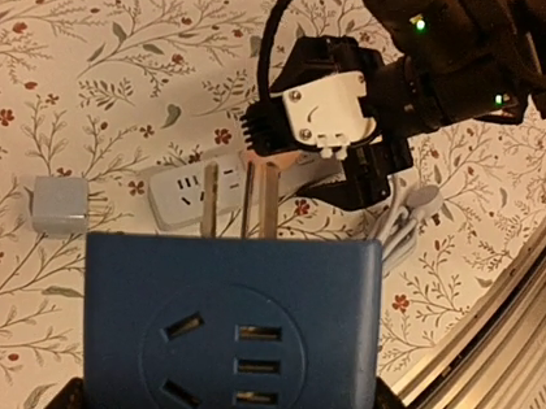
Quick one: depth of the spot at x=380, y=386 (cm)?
9.2

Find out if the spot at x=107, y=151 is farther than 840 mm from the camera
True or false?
false

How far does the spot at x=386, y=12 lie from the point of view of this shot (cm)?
21.5

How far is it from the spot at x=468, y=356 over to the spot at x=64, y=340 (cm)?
37.8

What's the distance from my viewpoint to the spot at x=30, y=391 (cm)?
27.2

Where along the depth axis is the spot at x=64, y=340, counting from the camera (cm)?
29.4

